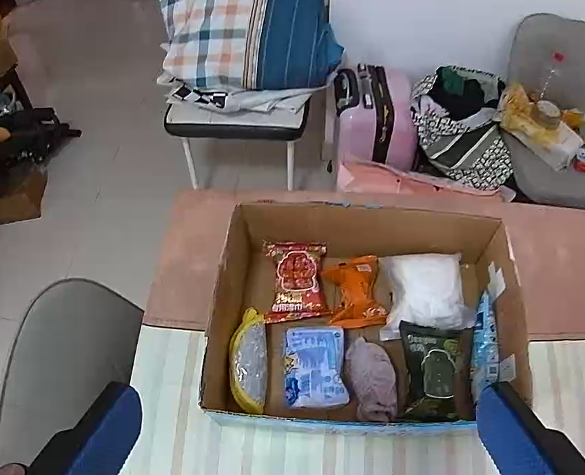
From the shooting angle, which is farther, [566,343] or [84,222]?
[84,222]

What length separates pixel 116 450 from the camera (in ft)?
0.303

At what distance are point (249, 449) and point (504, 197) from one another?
0.991m

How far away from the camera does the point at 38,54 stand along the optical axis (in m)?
2.462

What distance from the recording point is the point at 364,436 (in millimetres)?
447

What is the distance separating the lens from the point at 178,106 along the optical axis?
4.018 feet

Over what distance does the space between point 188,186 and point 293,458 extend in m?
1.337

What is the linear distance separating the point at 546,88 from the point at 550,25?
206mm

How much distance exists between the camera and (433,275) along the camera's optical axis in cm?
49.0

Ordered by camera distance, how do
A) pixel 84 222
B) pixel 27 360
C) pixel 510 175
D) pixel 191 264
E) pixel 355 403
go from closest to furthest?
pixel 27 360
pixel 355 403
pixel 191 264
pixel 510 175
pixel 84 222

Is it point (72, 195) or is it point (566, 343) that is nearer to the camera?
point (566, 343)

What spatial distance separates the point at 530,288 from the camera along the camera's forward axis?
54.5 centimetres

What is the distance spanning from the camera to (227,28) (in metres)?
1.080

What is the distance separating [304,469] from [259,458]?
5.4 centimetres

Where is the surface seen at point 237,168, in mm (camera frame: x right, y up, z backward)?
(-219, 276, -1660)

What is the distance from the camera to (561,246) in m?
0.583

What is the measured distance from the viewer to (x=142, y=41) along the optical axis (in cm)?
235.6

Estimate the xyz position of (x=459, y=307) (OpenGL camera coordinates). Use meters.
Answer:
(0.200, -0.082, -0.474)

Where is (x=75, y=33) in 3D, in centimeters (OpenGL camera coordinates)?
(-160.4, 152.6, -256.9)

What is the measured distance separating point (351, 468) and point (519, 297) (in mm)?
273

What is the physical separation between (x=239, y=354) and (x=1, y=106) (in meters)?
1.844

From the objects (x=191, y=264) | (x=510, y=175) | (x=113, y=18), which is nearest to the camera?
(x=191, y=264)

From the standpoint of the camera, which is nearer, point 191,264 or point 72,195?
point 191,264
